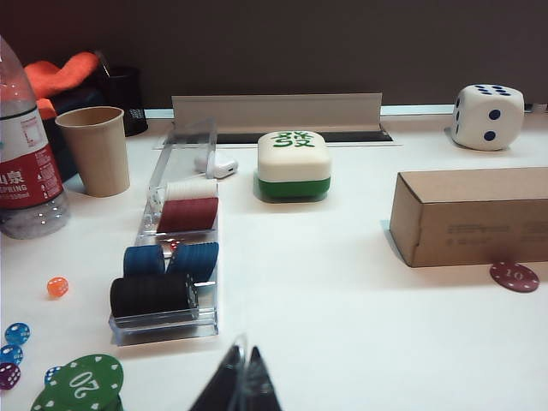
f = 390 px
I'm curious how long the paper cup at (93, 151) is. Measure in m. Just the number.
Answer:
0.111
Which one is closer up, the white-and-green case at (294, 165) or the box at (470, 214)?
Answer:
box
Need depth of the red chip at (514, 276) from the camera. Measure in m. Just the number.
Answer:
0.339
